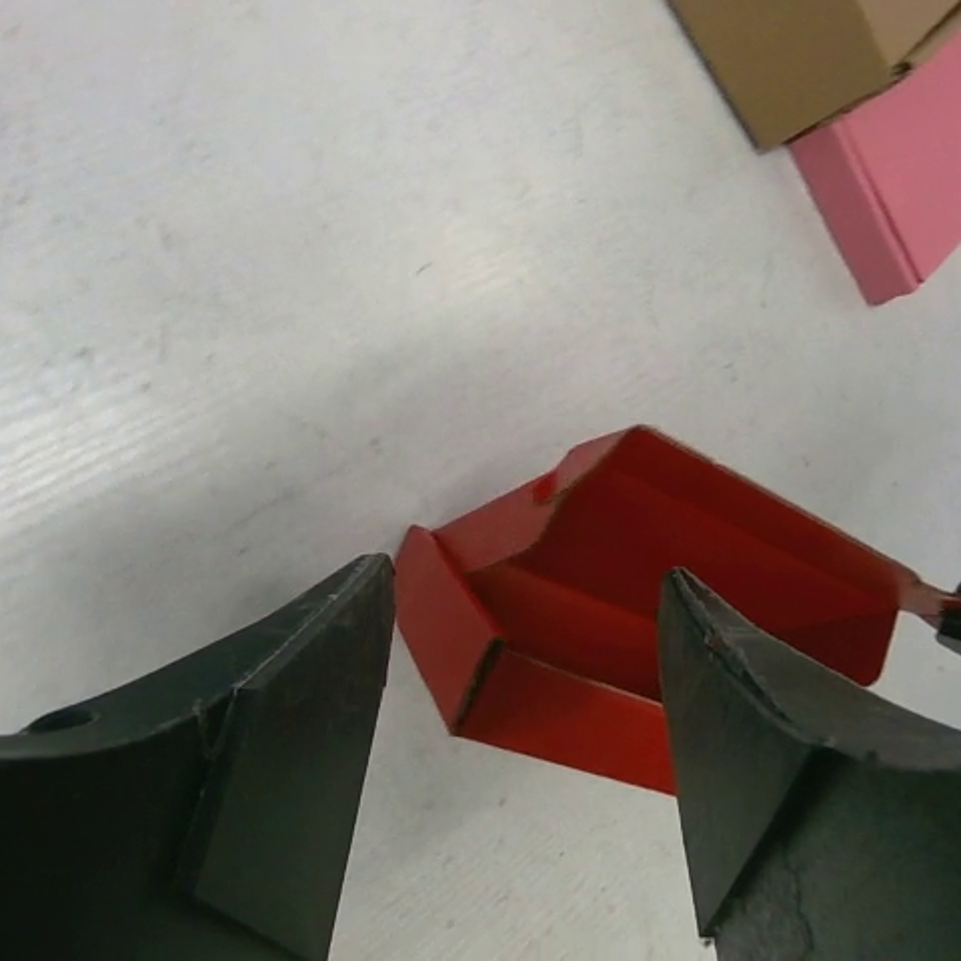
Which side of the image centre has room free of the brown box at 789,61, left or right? left
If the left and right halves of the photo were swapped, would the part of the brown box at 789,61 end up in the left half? yes
